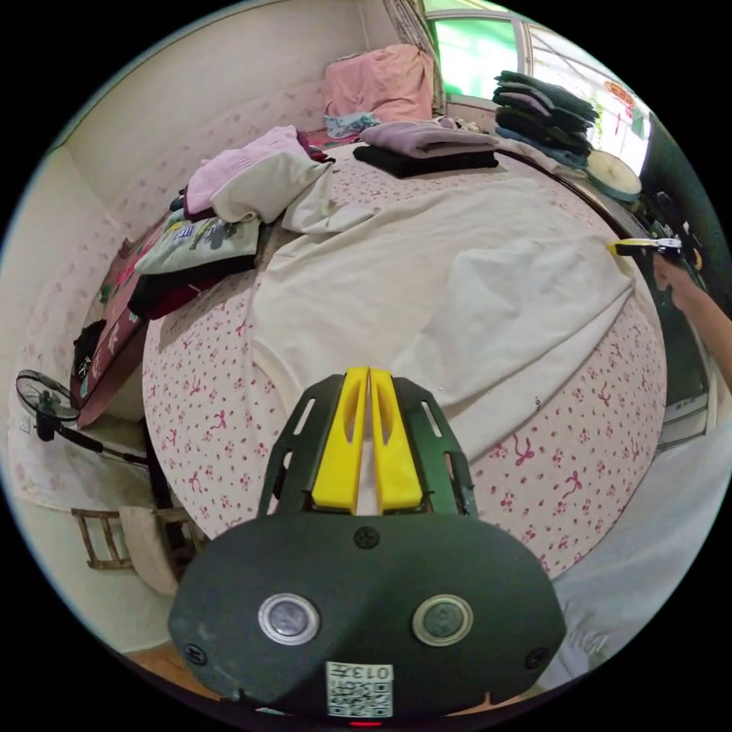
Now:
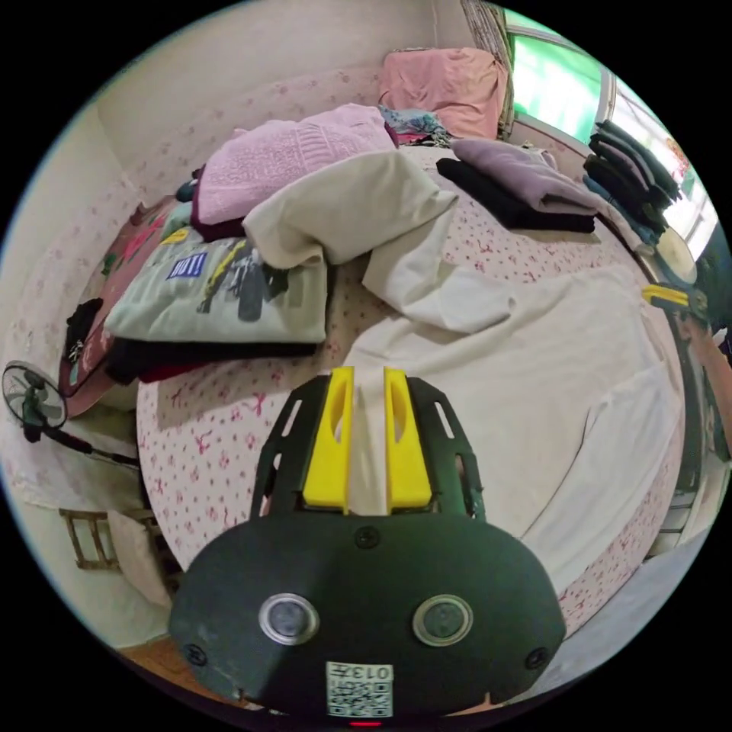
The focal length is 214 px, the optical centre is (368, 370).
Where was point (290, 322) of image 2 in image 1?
[237, 246]
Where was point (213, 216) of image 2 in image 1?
[196, 208]
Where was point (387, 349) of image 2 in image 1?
[293, 252]
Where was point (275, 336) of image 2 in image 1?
[229, 253]
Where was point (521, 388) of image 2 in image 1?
[389, 252]
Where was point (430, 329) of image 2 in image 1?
[321, 236]
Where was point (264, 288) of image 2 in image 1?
[224, 234]
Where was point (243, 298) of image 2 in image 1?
[213, 240]
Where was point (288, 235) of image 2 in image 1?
[235, 207]
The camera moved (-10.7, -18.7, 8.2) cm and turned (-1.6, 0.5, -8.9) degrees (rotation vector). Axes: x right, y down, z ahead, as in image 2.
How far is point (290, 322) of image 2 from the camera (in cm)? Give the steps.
In image 1: (237, 246)
Lens distortion: too large to triangulate
Estimated depth: about 17.1 cm
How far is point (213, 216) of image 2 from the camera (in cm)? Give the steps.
In image 1: (196, 208)
Lens distortion: too large to triangulate
Estimated depth: about 14.3 cm
